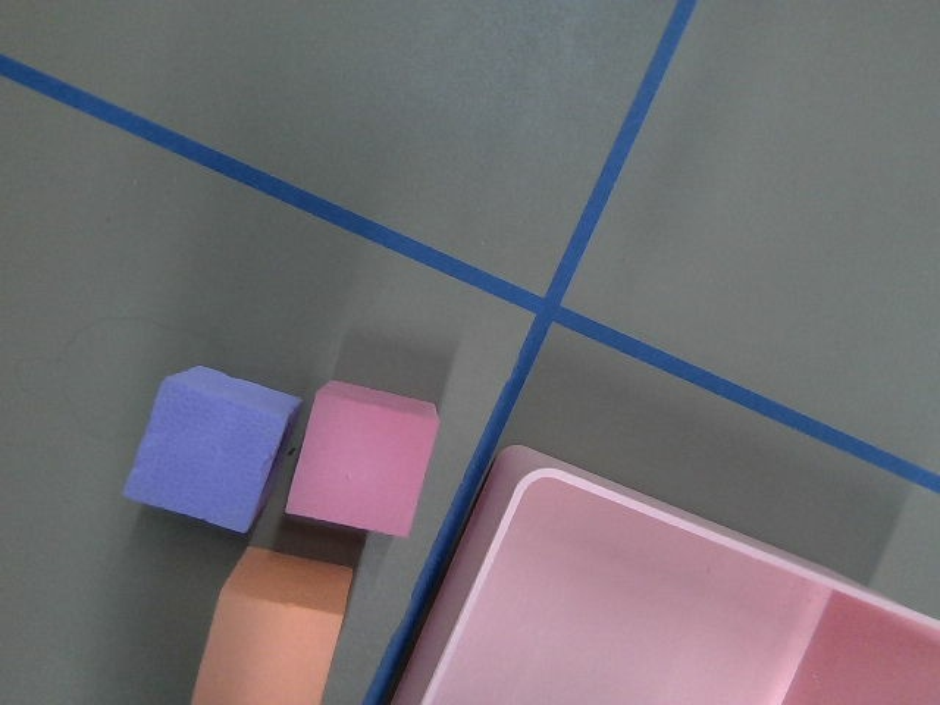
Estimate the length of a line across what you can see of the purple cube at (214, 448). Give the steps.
Physical size ≈ 5.8 cm
Edges: (149, 425), (271, 468)
Apparent size = √((271 - 149)² + (468 - 425)²) = 129 px
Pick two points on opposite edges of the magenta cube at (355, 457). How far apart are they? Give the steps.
Physical size ≈ 5.9 cm
Edges: (304, 445), (425, 474)
Apparent size = √((425 - 304)² + (474 - 445)²) = 124 px
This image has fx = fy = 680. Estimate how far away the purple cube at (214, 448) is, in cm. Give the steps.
Depth = focal length · physical size / apparent size = 680 · 5.8 / 129 = 30.6 cm
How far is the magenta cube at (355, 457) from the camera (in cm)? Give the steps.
Depth = focal length · physical size / apparent size = 680 · 5.9 / 124 = 32.4 cm
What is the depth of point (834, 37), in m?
0.388
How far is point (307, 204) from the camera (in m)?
0.365
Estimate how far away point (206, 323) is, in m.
0.365
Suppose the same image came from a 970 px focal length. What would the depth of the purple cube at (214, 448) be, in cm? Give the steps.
Depth = focal length · physical size / apparent size = 970 · 5.8 / 129 = 43.6 cm
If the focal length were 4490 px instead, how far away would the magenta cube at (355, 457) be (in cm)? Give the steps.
Depth = focal length · physical size / apparent size = 4490 · 5.9 / 124 = 213.6 cm
